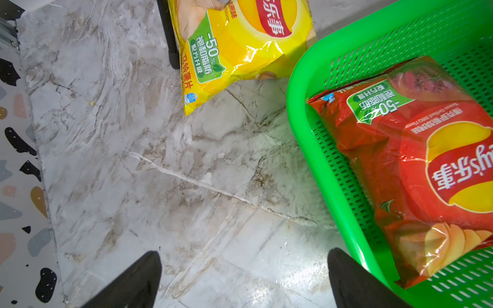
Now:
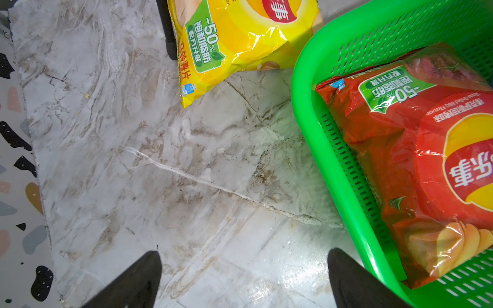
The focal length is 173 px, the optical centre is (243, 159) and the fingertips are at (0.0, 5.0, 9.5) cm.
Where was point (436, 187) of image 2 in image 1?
[421, 190]
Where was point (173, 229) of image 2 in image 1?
[175, 231]
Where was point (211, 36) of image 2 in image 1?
[212, 49]
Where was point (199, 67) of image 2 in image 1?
[201, 78]
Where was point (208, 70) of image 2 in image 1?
[209, 80]
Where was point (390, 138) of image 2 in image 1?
[376, 146]
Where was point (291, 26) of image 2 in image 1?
[287, 40]
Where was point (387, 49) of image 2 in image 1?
[376, 62]
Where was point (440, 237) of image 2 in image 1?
[427, 238]
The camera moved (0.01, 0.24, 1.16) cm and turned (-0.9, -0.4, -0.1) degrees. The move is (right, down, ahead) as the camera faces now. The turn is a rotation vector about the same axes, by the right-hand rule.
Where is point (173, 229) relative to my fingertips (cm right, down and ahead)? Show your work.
Match in image 1: (175, 231)
Lens distortion: small
Without the rotation = (175, 231) rotated by (0.9, 0.4, 0.1) degrees = (177, 228)
Parallax in x = 177 - 173 = 4 px, too small to triangulate
Depth by eye: about 23.7 cm
Right of the camera: about -9.6 cm
Down from the camera: about 8.9 cm
Offset = (right, down, depth) - fingertips = (-9.6, 8.9, 23.7) - (0.0, 5.0, 9.5) = (-9.6, 3.9, 14.2) cm
If I closed now, would that point be between the fingertips? no
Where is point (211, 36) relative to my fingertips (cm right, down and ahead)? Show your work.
Match in image 1: (212, 49)
Lens distortion: small
Without the rotation = (212, 49) rotated by (0.9, 0.4, 0.1) degrees = (213, 45)
Parallax in y = 45 - 36 = 9 px, too small to triangulate
Depth by eye: about 18.1 cm
Right of the camera: about -3.3 cm
Down from the camera: about -12.2 cm
Offset = (right, down, depth) - fingertips = (-3.3, -12.2, 18.1) - (0.0, 5.0, 9.5) = (-3.3, -17.2, 8.6) cm
If I closed now, would that point be between the fingertips? no
